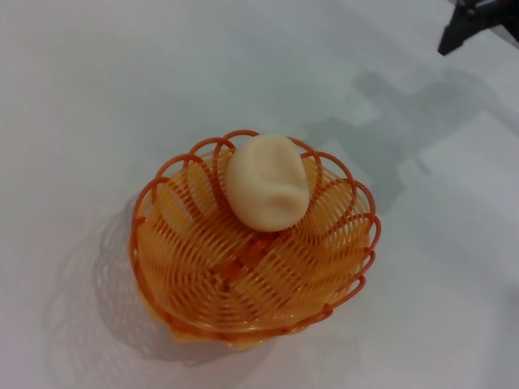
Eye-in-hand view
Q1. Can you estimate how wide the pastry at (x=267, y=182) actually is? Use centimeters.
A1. 5.3

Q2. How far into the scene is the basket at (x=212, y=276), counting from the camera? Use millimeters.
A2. 285

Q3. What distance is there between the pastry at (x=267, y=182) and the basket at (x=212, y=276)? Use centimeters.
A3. 6.5

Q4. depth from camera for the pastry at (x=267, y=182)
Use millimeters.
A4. 300

